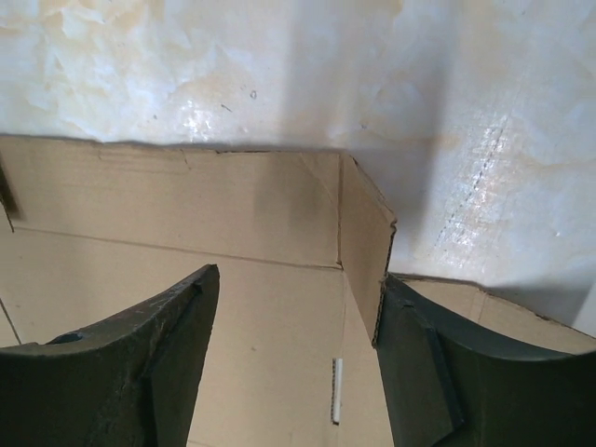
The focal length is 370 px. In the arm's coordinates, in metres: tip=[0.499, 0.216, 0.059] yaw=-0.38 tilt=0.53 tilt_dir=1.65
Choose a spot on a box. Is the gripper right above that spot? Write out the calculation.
Box: pixel (115, 221)
Where the gripper would land: (308, 239)
Error right in the picture ≈ -0.114 m
Error up in the picture ≈ -0.003 m
Picture right, in the arm's axes = (cos(yaw), sin(yaw)) = (cos(-0.38), sin(-0.38)) = (0.929, -0.371)
Picture up, in the arm's axes = (-sin(yaw), cos(yaw)) = (0.371, 0.929)
Move = error right · picture right + error up · picture up = -0.114 · (0.929, -0.371) + (-0.003) · (0.371, 0.929) = (-0.107, 0.040) m
Target = tip + move = (0.499, 0.216) + (-0.107, 0.040) = (0.392, 0.256) m
Length of the move = √((-0.107)² + 0.040²) = 0.114 m
Lined up (within 0.02 m)? 0.114 ≥ 0.02, so no
